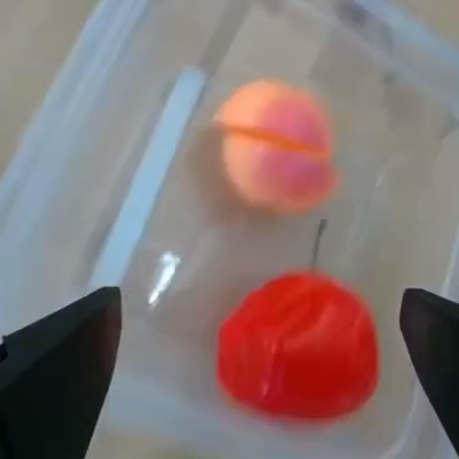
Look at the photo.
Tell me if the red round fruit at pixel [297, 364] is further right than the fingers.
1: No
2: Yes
2
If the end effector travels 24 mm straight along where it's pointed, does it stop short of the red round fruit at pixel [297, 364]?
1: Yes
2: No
1
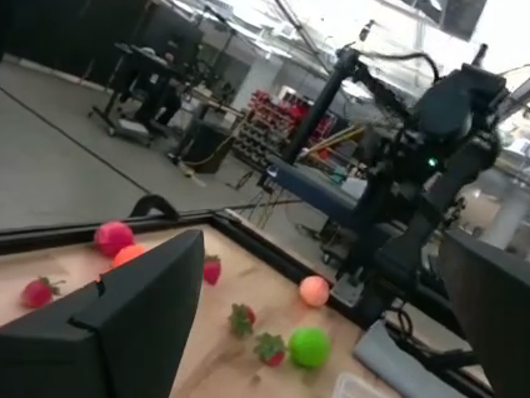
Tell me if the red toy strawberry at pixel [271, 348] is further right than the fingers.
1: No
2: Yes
1
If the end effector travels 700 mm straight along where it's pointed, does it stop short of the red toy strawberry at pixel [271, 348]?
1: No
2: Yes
1
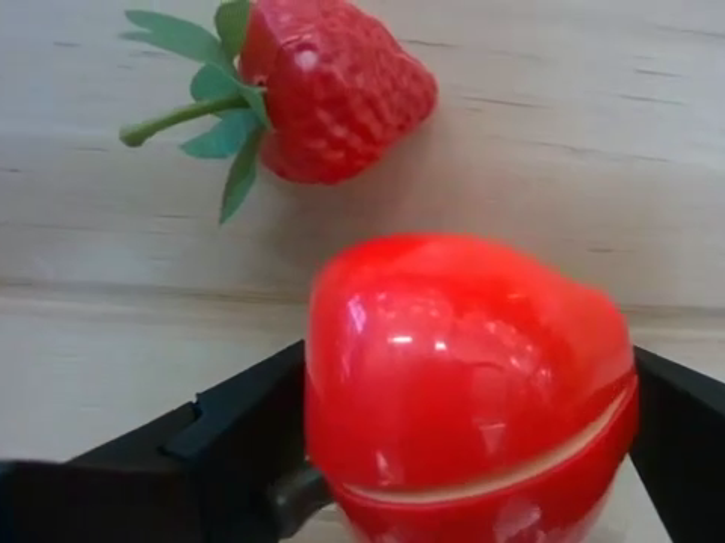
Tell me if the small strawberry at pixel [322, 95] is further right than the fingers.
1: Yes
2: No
2
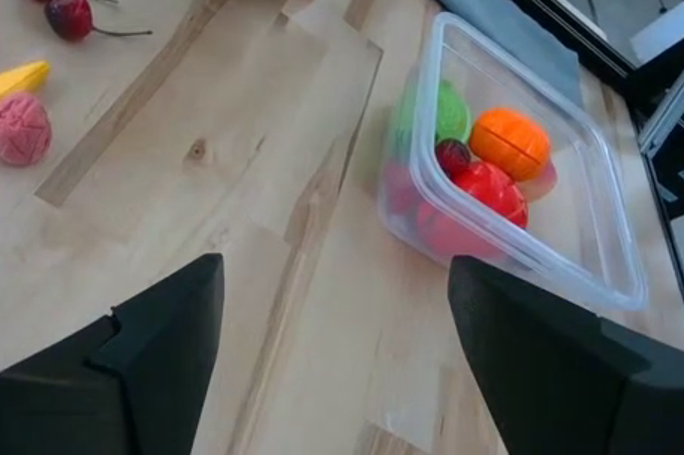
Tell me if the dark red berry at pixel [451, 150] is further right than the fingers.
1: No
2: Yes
2
